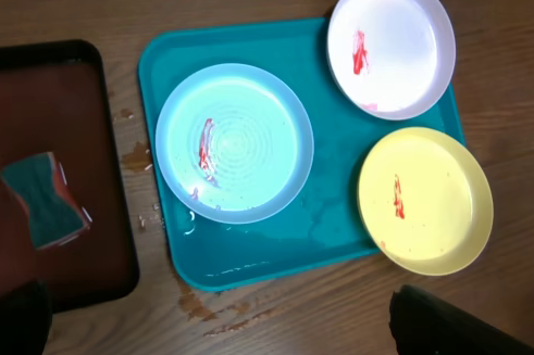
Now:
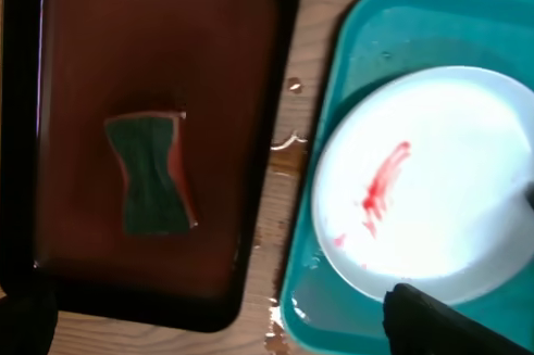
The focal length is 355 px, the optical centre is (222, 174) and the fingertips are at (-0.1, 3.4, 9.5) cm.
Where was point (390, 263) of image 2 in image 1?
[235, 198]
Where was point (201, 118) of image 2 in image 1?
[70, 152]
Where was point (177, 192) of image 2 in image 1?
[67, 204]
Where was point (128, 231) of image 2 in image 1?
[38, 245]
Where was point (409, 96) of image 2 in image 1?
[195, 92]
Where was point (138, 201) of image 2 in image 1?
[39, 219]
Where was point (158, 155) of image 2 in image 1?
[44, 181]
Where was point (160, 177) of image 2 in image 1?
[50, 196]
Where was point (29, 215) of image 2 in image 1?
out of view
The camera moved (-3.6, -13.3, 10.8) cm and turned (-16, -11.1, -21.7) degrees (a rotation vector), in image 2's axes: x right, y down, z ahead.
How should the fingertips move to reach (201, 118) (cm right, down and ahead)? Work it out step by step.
In image 1: (70, 152)
Lens distortion: small
Corrected for the turn = (70, 152) rotated by (16, 11.1, 21.7) degrees = (174, 10)
Parallax in y = 10 - 118 = -108 px
Pixels from centre = 10 - 174 = -164 px
Depth = (focal length * move down - pixels from centre * move ahead) / parallax = (355 * (-13.3) - (-164) * 10.8) / (-108) = (-4721.5 - (-1771.2)) / (-108) = -2950.3 / (-108) = 27.3 cm
Right of the camera = (x - centre x) * depth / focal length = (201 - 222) * 27.3 / 355 = -1.6 cm
Down from the camera = (y - centre y) * depth / focal length = (118 - 174) * 27.3 / 355 = -4.3 cm
Offset = (right, down, depth) - fingertips = (-1.6, -4.3, 27.3) - (-0.1, 3.4, 9.5) = (-1.5, -7.7, 17.8) cm
Between the fingers? no
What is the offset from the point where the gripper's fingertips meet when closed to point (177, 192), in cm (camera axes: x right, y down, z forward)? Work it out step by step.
In image 1: (67, 204)
Lens distortion: small
Corrected for the turn = (67, 204) rotated by (16, 11.1, 21.7) degrees = (157, 61)
Parallax in y = 61 - 192 = -131 px
Pixels from centre = 61 - 174 = -113 px
Depth = (focal length * move down - pixels from centre * move ahead) / parallax = (355 * (-13.3) - (-113) * 10.8) / (-131) = (-4721.5 - (-1220.4)) / (-131) = -3501.1 / (-131) = 26.7 cm
Right of the camera = (x - centre x) * depth / focal length = (177 - 222) * 26.7 / 355 = -3.4 cm
Down from the camera = (y - centre y) * depth / focal length = (192 - 174) * 26.7 / 355 = 1.4 cm
Offset = (right, down, depth) - fingertips = (-3.4, 1.4, 26.7) - (-0.1, 3.4, 9.5) = (-3.3, -2.0, 17.2) cm
Between the fingers? no
